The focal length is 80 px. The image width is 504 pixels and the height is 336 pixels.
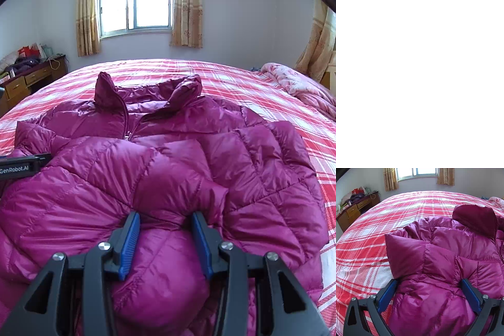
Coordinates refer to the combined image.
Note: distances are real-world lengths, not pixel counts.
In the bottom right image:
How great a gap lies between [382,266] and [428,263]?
0.103 m

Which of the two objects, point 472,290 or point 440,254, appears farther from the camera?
point 440,254

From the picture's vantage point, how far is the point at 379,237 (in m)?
0.213

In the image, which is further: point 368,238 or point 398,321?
point 368,238

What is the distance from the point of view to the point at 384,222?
27.4 cm

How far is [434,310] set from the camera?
2.55 inches

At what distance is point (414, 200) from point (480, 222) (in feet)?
1.545

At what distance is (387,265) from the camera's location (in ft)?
0.483

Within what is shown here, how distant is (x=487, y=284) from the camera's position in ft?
0.255

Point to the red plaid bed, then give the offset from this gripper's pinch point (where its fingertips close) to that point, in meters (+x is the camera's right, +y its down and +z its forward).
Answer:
(362, 245), offset (-0.193, -0.065, 0.075)

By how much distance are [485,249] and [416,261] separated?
0.128 m

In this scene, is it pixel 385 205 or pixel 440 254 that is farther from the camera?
pixel 385 205

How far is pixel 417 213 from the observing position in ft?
0.904

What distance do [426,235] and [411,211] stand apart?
0.714 feet

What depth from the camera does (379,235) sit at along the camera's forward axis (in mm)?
220

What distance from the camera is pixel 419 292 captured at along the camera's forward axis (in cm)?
7.9

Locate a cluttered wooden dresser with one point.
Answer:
(354, 210)

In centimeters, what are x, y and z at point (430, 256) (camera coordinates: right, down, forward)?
(1.2, 0.6, 9.7)

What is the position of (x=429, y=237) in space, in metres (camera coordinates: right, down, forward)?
(0.015, -0.024, 0.132)
